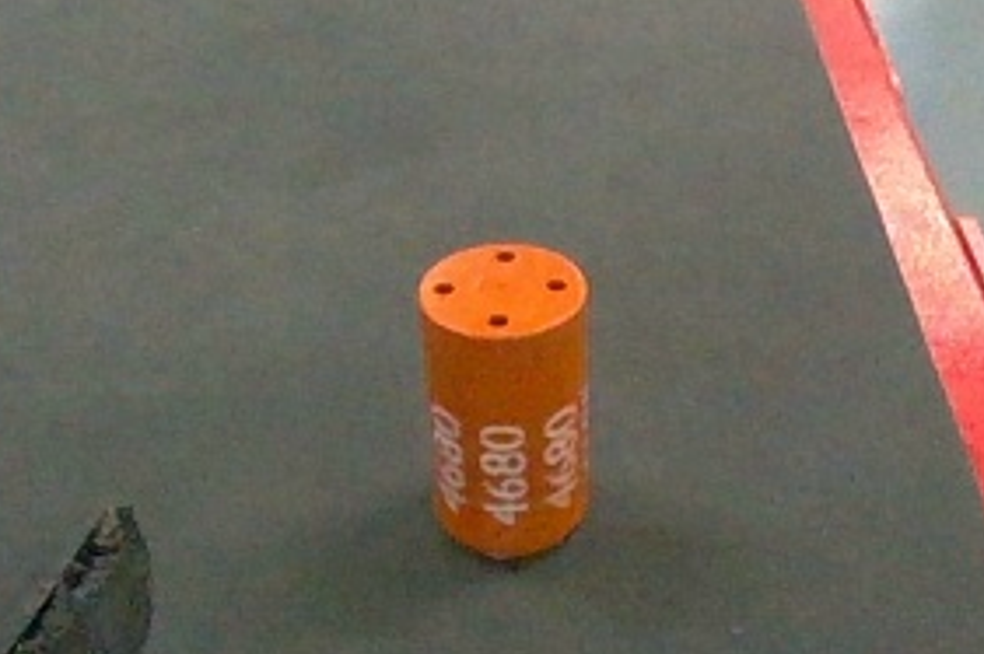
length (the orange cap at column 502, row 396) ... 9 centimetres
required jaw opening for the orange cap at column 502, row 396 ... 4 centimetres
